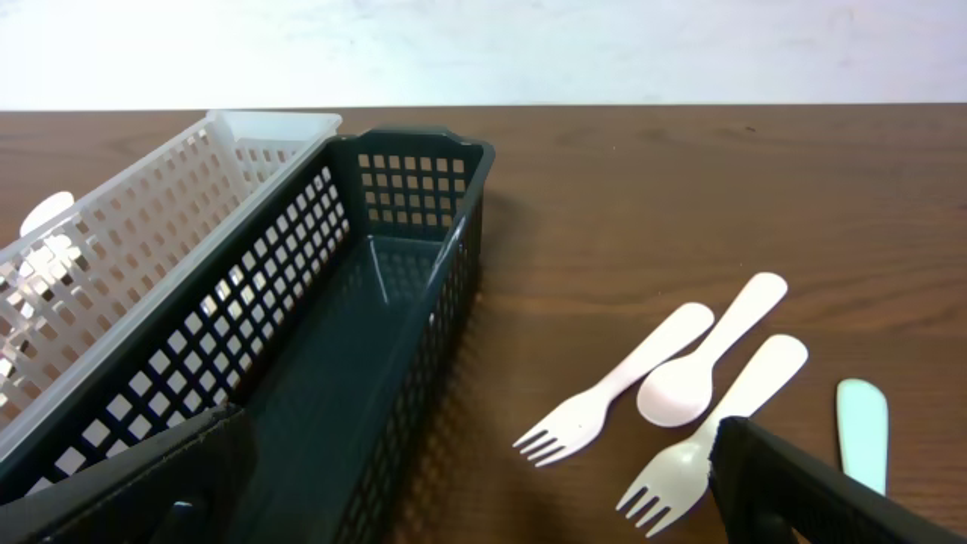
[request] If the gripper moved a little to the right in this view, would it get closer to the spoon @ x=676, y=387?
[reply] yes
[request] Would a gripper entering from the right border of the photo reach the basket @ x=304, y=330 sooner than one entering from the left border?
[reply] no
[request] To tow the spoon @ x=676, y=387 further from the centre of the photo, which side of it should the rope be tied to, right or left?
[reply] right
